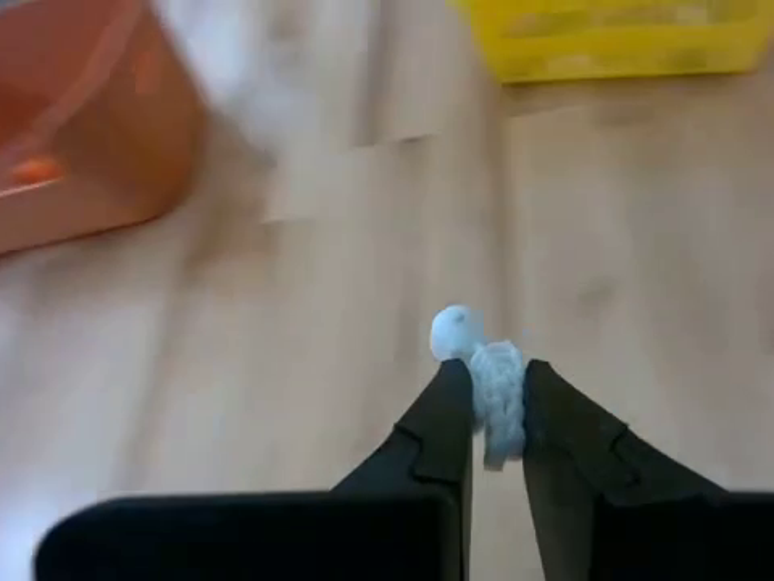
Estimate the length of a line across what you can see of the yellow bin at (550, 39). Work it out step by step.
Physical size ~ 13.0 cm
Edges: (478, 41), (768, 41)
Apparent size = 768 - 478 = 290 px
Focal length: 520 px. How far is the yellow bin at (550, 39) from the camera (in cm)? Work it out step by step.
Depth = focal length * physical size / apparent size = 520 * 13.0 / 290 = 23.3 cm
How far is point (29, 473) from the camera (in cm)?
23.2
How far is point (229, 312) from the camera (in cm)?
25.1
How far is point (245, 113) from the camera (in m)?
0.334
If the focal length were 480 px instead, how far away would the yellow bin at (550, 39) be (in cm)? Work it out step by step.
Depth = focal length * physical size / apparent size = 480 * 13.0 / 290 = 21.5 cm
